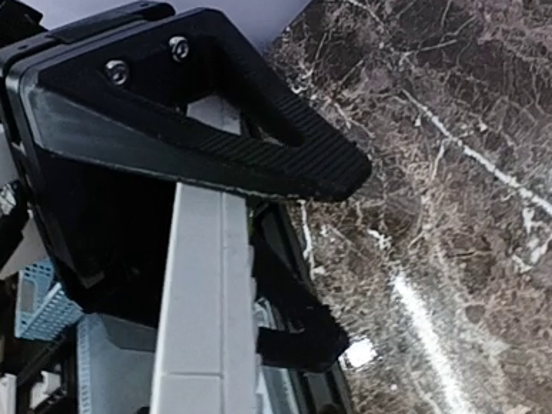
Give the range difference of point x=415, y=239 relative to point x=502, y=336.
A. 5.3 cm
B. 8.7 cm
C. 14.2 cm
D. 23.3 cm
B

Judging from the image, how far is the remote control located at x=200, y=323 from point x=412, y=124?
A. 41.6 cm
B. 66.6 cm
A

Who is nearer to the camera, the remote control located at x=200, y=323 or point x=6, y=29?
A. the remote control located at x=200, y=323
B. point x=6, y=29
A

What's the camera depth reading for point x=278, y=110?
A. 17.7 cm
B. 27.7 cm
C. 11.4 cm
C

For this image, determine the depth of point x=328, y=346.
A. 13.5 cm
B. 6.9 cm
A

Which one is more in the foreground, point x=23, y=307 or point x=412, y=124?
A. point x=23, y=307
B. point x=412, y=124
B

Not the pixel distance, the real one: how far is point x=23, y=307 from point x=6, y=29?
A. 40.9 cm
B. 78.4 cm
B

